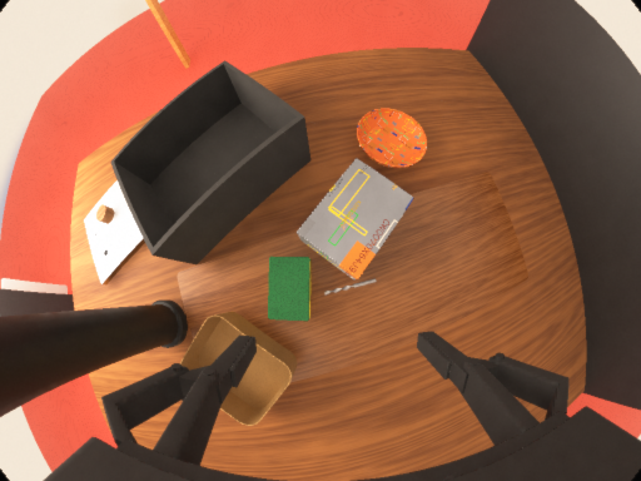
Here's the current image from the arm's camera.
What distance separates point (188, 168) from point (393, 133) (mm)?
415

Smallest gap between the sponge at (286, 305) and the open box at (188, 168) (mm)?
91

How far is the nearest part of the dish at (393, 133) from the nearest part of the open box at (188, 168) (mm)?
88

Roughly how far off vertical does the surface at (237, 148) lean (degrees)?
90

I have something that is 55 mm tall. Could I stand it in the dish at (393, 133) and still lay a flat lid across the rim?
no

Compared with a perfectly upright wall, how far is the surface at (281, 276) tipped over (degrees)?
90

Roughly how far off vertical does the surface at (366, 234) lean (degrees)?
90

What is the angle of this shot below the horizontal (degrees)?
79

